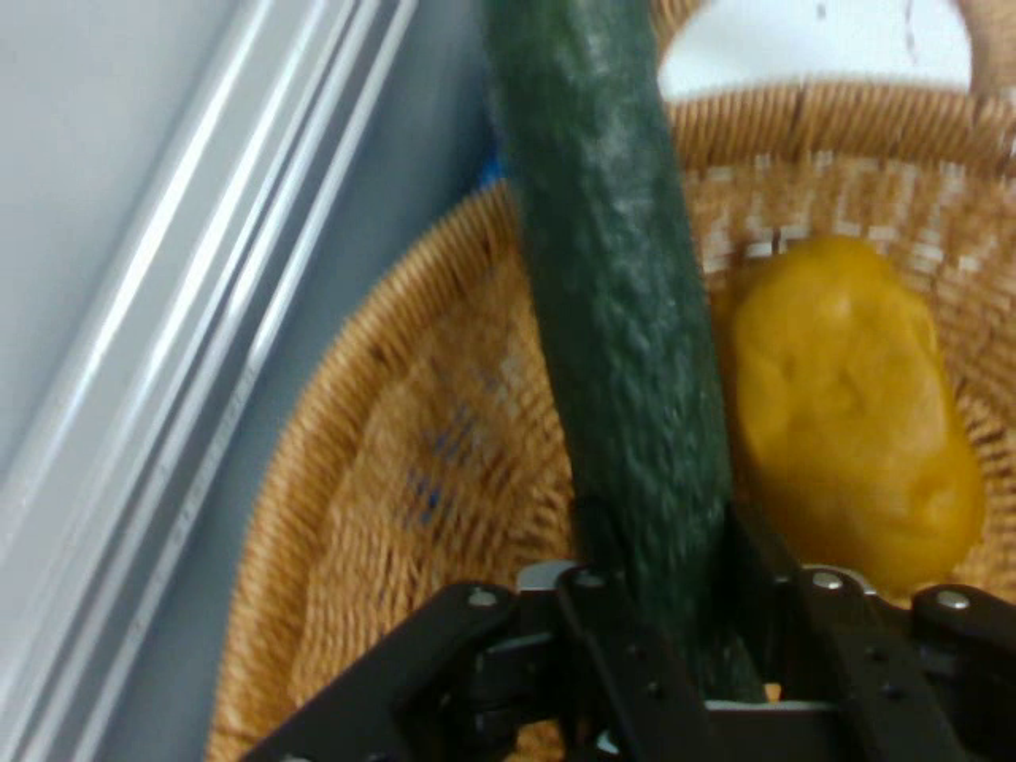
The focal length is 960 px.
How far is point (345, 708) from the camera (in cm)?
10.7
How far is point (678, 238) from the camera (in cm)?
16.3
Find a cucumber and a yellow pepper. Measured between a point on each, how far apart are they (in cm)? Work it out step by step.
Cucumber: pixel (583, 130), depth ≈ 15.5 cm
Yellow pepper: pixel (851, 448), depth ≈ 22.9 cm
Difference across the image ≈ 8.9 cm
Depth difference = 22.9 − 15.5 = 7.4 cm
Total distance = √(difference across the image² + depth difference²) = √(8.9² + 7.4²) = 11.6 cm
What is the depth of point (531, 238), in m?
0.16
